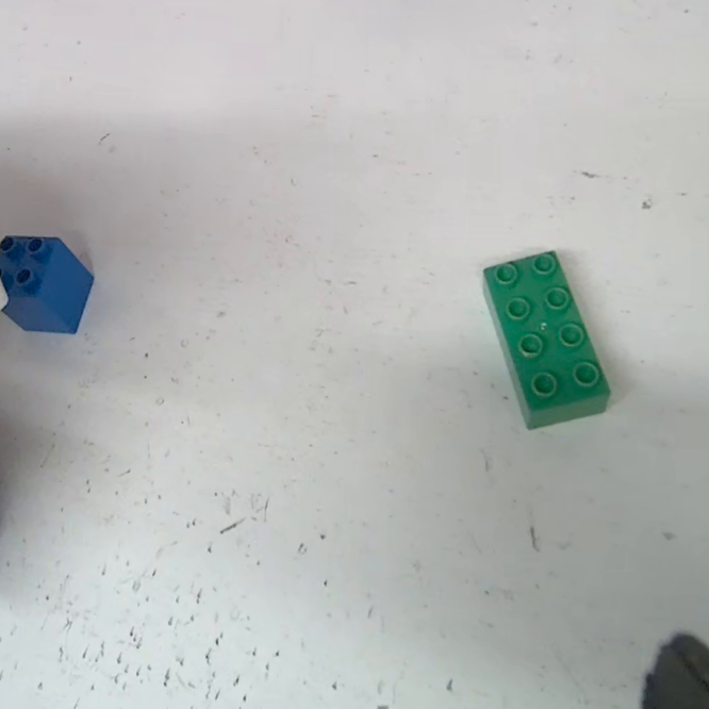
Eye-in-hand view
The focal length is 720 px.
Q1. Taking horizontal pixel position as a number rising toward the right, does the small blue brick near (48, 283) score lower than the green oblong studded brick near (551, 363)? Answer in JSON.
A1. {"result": "yes"}

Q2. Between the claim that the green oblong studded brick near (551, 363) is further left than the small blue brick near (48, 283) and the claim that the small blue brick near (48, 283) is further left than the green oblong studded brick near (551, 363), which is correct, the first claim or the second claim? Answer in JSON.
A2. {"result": "the second claim"}

